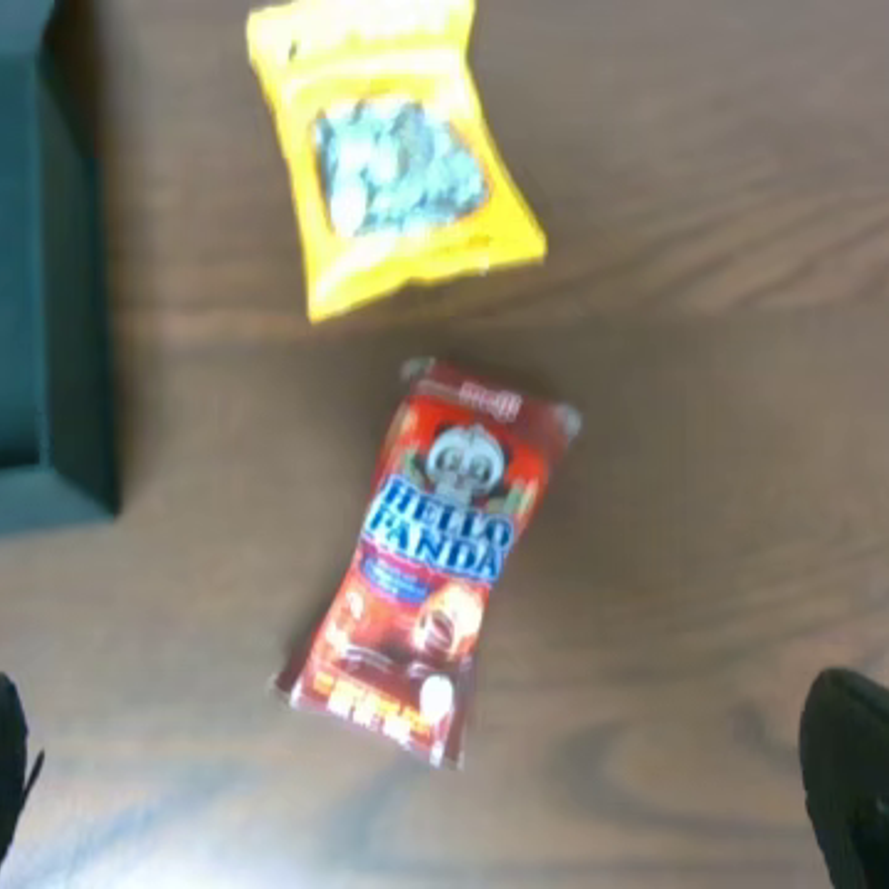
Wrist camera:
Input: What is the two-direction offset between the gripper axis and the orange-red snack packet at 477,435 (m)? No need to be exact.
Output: The gripper should go 0.03 m right and 0.06 m down.
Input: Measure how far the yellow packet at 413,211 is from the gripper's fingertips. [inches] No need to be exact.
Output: 12 in, roughly.
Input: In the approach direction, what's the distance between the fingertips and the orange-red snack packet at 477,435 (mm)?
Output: Around 213 mm to go.
